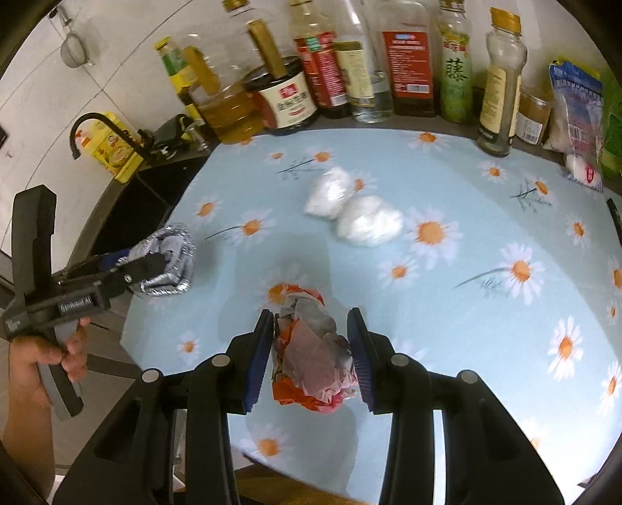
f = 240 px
**Question:** Depth to the point at (327, 295), please.
**Answer:** 21.8 centimetres

**Question:** Length of the straight line joining the point at (370, 78) and the point at (314, 235)?
**Answer:** 22.2 centimetres

**Question:** Check the photo: how much farther is the point at (317, 115) than the point at (370, 78)?
**Answer:** 11.1 centimetres

